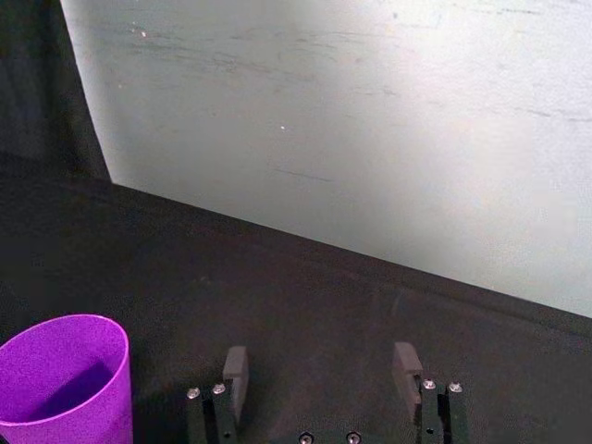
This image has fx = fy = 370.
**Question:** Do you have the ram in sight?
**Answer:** no

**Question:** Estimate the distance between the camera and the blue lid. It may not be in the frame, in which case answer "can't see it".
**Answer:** can't see it

**Question:** Could you estimate how far the spot at (538, 170) is from the camera?
**Answer:** 0.576 m

